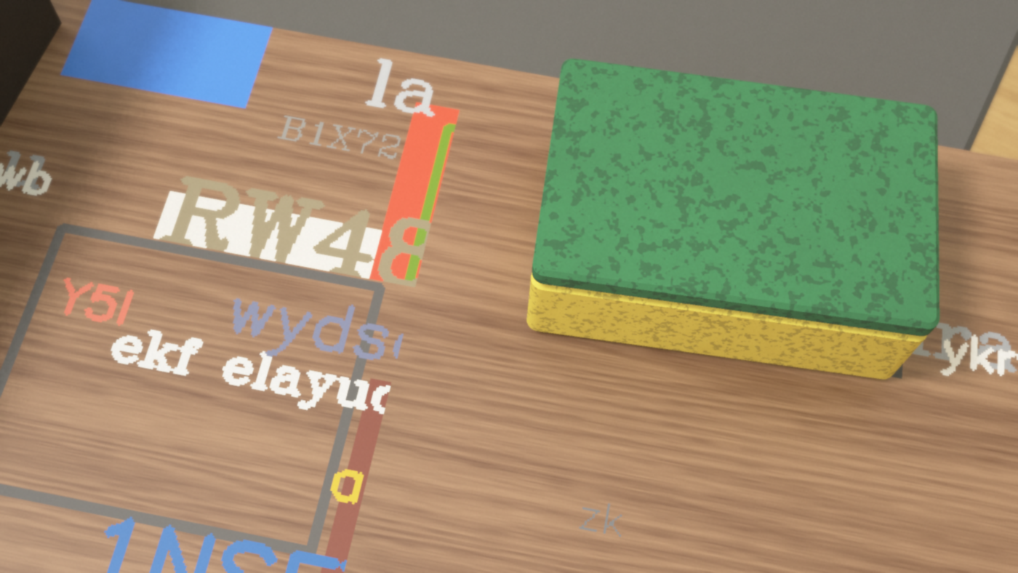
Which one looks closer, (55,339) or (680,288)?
(680,288)

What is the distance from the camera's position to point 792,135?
0.266m

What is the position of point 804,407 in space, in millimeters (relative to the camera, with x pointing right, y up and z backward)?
(67, -28, -275)

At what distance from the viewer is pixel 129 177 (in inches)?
11.61

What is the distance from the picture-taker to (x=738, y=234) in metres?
0.256

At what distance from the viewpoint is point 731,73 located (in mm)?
313

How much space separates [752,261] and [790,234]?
1.1cm

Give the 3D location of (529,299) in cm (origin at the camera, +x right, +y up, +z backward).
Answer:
(0.5, -0.3, -26.8)

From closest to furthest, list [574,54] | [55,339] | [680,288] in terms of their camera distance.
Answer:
[680,288] → [55,339] → [574,54]

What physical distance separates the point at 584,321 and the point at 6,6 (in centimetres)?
15.6

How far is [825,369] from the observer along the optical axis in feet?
0.903

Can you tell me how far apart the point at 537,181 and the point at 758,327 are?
69mm

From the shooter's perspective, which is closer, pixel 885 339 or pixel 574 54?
pixel 885 339

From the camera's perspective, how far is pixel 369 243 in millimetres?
289

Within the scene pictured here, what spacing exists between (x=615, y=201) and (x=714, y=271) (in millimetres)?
26

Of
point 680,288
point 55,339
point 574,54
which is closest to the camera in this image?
point 680,288

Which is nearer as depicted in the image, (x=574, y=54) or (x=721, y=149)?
(x=721, y=149)

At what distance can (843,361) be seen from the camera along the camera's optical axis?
27.0 centimetres

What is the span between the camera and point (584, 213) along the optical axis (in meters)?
0.257

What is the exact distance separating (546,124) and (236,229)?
0.081 meters

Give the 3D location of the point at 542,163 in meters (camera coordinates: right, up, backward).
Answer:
(0.008, 0.031, -0.300)

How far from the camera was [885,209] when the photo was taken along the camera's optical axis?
0.850 feet

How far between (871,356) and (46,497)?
182 millimetres
